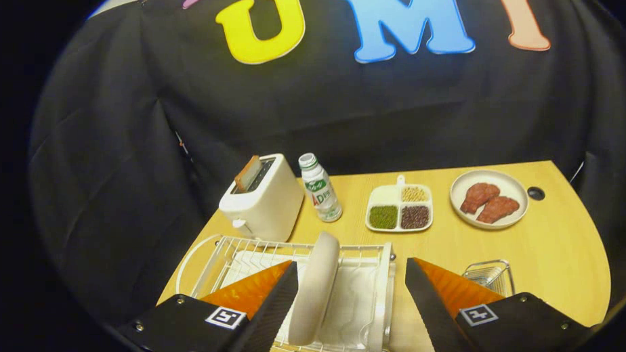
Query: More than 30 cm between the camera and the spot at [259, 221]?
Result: yes
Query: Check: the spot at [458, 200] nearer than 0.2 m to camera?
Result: no
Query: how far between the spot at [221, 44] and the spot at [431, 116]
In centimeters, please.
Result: 71.6 cm
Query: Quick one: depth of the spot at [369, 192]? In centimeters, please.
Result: 59.1 cm
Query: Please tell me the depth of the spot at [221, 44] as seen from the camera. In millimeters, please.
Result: 558 mm
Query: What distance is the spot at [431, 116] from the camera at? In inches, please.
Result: 21.7 in
